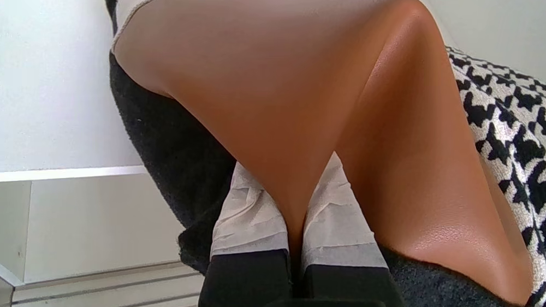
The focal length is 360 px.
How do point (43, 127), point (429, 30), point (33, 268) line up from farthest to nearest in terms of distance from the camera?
point (33, 268) → point (43, 127) → point (429, 30)

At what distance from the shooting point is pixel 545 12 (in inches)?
20.62

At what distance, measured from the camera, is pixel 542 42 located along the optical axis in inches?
20.70

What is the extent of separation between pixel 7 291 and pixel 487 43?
34.93 inches

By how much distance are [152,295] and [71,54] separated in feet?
1.69

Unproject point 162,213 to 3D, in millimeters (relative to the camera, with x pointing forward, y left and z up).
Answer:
(783, 247, -135)

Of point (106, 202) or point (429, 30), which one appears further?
point (106, 202)

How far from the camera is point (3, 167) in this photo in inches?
12.08

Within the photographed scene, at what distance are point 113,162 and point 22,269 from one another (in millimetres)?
433

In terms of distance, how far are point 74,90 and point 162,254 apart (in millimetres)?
470

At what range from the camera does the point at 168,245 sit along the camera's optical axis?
75.9 centimetres

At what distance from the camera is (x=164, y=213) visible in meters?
0.79

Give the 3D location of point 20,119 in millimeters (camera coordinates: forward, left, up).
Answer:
(333, 250, 33)

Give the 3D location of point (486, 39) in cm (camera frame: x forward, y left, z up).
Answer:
(60.0, -34.9, 18.7)

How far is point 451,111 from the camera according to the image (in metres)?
0.14

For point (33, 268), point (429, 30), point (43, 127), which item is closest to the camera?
point (429, 30)

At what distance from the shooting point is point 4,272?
51.4 cm

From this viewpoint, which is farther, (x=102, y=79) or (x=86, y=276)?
(x=86, y=276)

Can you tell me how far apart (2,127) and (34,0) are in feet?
0.61

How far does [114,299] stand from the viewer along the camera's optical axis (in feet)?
2.22

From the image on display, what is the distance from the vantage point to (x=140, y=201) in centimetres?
77.7

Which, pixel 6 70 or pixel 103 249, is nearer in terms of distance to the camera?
pixel 6 70

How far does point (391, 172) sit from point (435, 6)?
665 millimetres
